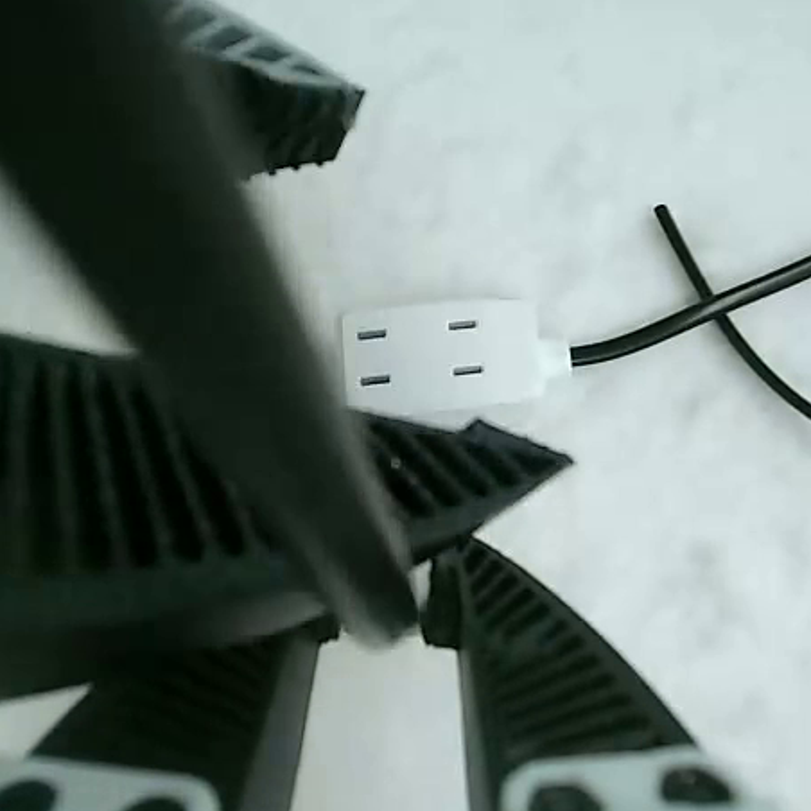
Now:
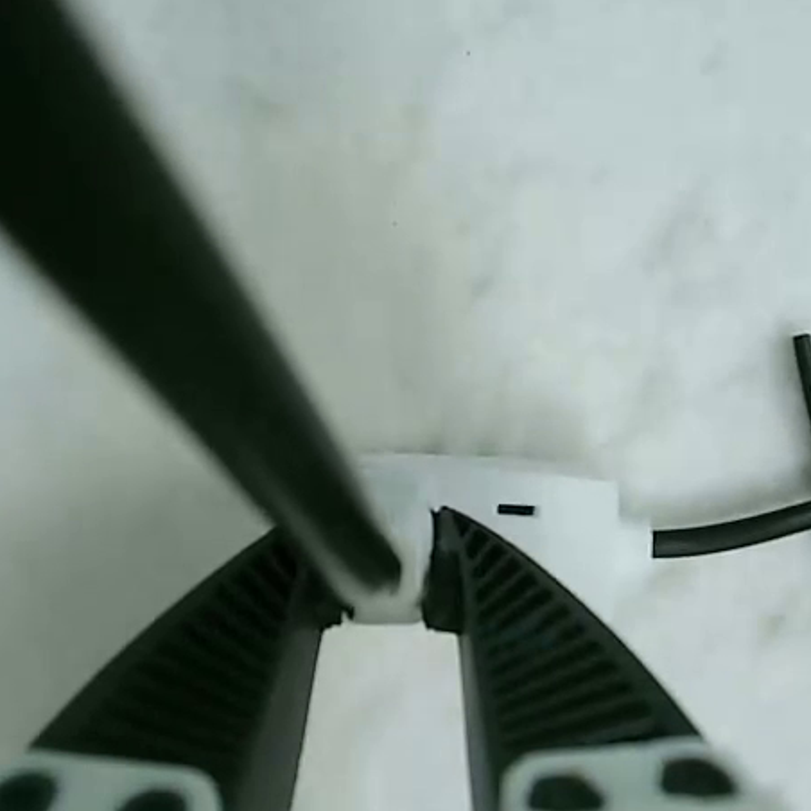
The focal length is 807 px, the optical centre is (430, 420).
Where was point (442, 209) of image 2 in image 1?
[392, 178]
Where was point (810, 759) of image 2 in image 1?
[739, 500]
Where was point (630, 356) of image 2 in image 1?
[540, 244]
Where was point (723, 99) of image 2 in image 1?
[577, 82]
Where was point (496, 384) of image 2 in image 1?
[445, 278]
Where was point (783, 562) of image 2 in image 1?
[683, 360]
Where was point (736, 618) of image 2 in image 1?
[655, 404]
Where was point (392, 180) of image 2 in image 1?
[356, 167]
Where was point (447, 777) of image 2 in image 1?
hidden
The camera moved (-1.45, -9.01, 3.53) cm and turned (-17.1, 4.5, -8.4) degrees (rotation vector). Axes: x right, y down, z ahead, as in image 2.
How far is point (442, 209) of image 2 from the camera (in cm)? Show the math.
In image 1: (392, 178)
Lens distortion: small
With the camera's turn undone = (392, 178) rotated by (17.1, -4.5, 8.4) degrees = (378, -130)
Parallax in y = -130 − 209 = -339 px
Pixels from centre = -130 − 420 = -550 px
Depth = (focal length × move down − pixels from centre × move ahead) / parallax = (807 × (-9.01) − (-550) × 3.53) / (-339) = (-7271.07 − (-1941.5)) / (-339) = -5329.57 / (-339) = 15.7 cm
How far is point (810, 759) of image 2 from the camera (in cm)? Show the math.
In image 1: (739, 500)
Lens distortion: small
With the camera's turn undone = (739, 500) rotated by (17.1, -4.5, 8.4) degrees = (673, 298)
Parallax in y = 298 − 759 = -461 px
Pixels from centre = 298 − 420 = -122 px
Depth = (focal length × move down − pixels from centre × move ahead) / parallax = (807 × (-9.01) − (-122) × 3.53) / (-461) = (-7271.07 − (-430.66)) / (-461) = -6840.41 / (-461) = 14.8 cm
